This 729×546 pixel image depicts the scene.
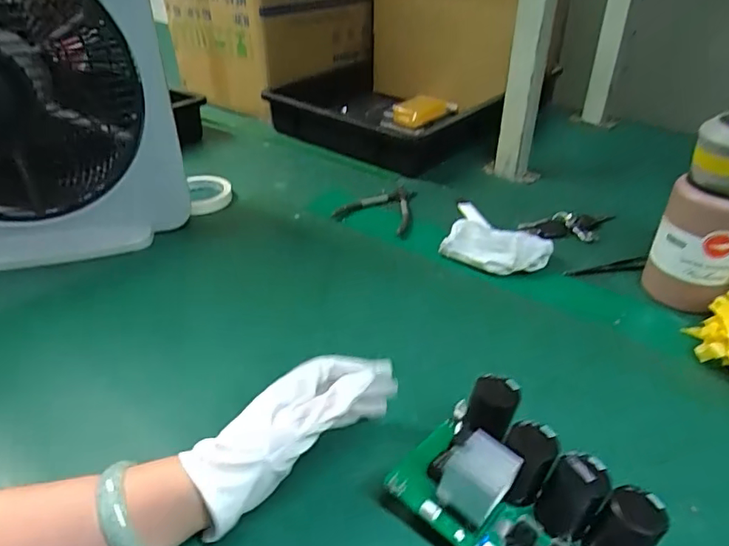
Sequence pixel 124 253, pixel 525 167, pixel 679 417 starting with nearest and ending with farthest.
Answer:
pixel 679 417 < pixel 124 253 < pixel 525 167

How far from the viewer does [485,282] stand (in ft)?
2.110

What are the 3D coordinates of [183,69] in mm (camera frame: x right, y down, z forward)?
(-373, -419, 1105)

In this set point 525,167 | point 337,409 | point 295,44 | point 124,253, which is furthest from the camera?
point 295,44

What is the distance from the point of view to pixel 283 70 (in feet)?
3.544

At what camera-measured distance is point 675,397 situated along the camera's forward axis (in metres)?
0.480

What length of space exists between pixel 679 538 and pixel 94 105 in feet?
2.239

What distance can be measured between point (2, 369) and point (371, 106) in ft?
2.686

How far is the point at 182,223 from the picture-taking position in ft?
2.380

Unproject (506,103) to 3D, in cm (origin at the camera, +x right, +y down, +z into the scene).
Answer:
(22.0, -26.3, 83.1)

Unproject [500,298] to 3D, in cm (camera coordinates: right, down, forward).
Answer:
(15.7, 2.9, 61.9)

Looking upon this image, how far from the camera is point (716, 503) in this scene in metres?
0.398

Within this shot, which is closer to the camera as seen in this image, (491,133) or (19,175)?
(19,175)

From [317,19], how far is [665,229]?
73.6cm

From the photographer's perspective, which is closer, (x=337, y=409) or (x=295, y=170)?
(x=337, y=409)

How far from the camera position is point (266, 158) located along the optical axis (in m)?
0.920

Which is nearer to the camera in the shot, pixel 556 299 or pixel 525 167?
pixel 556 299

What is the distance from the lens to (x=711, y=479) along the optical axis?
1.359 feet

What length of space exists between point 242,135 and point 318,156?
17.4 centimetres

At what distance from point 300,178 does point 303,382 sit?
521 millimetres

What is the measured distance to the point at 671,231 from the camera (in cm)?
57.4

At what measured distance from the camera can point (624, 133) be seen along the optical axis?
104.8 cm

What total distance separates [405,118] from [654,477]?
0.784 meters
